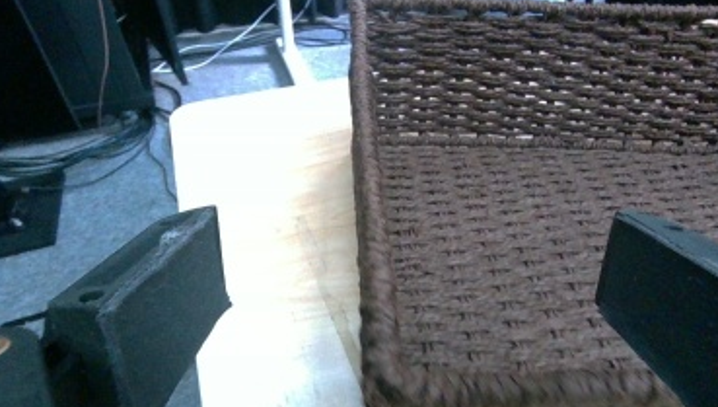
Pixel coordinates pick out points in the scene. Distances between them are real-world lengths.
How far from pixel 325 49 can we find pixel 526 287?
1.83 meters

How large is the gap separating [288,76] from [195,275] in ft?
5.80

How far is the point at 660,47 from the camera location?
0.990ft

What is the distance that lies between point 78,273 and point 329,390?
102.1cm

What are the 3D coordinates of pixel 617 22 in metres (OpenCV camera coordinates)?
(0.181, -0.126, 0.291)

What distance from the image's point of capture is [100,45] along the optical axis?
1.23 m

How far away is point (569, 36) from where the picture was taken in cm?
29.6

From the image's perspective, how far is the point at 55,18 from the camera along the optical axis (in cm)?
114.1

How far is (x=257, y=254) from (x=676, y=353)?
0.798ft

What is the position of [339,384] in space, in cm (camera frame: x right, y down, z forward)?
(-1.0, 9.5, 21.8)

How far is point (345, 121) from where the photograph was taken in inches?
15.69

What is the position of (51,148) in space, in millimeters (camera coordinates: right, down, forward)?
(-926, -164, 1297)

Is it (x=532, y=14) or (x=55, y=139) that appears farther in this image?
(x=55, y=139)

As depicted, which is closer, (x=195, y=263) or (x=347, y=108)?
(x=195, y=263)

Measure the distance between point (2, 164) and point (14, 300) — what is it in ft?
1.52

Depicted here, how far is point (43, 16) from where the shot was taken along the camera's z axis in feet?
3.70

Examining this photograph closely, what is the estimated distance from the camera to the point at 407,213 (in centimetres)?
29.4

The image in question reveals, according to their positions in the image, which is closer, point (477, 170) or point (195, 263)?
point (195, 263)

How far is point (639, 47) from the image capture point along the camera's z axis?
30.2cm

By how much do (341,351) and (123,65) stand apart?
1383mm

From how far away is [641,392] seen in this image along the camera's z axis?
0.10 metres

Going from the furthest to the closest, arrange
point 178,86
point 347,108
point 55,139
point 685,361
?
point 178,86
point 55,139
point 347,108
point 685,361

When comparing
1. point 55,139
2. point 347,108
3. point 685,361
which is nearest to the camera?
point 685,361
